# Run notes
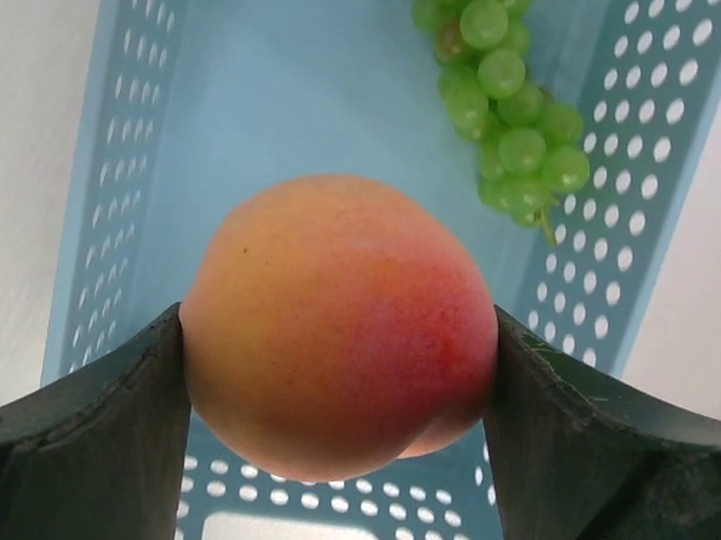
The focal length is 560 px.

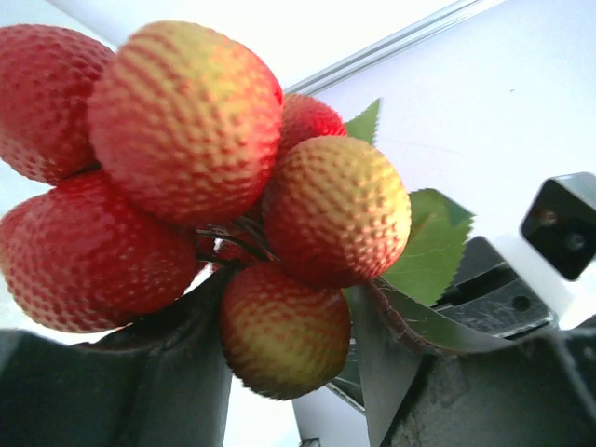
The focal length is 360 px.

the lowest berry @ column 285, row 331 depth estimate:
0.091 m
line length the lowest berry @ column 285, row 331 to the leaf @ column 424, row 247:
0.070 m
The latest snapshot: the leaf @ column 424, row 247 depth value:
0.137 m
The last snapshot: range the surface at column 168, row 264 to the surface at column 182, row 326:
0.015 m
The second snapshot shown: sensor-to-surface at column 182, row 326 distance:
0.083 m
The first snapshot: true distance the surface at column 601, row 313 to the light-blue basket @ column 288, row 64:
0.173 m
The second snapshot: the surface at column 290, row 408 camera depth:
0.690 m
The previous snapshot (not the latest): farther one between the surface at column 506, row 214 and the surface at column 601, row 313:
the surface at column 506, row 214
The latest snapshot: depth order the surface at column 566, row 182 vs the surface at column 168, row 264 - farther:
the surface at column 566, row 182
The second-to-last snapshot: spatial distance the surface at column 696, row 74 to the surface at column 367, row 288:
0.175 m
